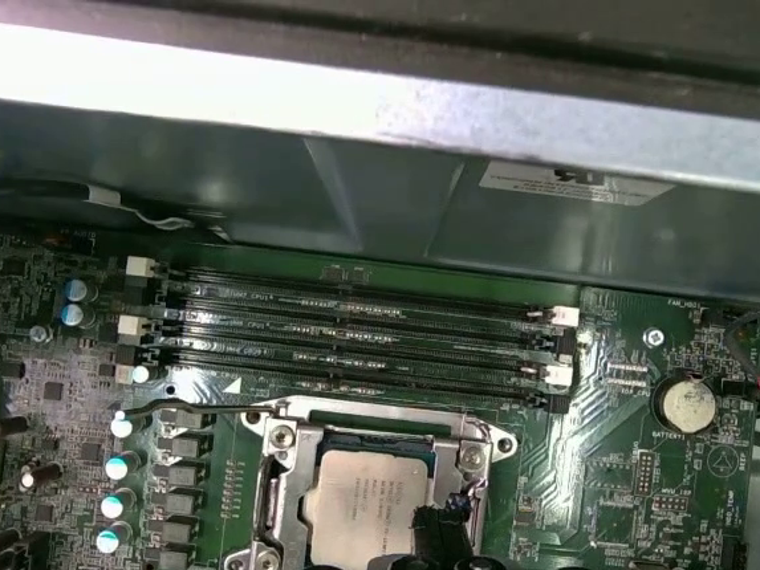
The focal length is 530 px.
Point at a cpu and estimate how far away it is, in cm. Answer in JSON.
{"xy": [368, 511], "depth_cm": 18.9}
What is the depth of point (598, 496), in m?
0.200
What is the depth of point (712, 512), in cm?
20.1
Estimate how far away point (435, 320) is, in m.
0.197
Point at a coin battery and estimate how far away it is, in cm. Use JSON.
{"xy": [683, 403], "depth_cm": 19.5}
